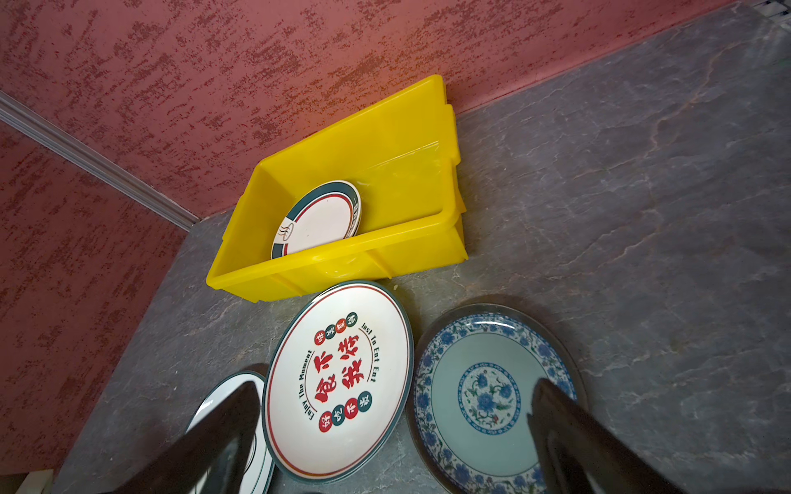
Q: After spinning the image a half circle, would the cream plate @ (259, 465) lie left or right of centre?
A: Right
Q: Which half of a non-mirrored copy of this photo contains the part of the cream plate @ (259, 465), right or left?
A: Left
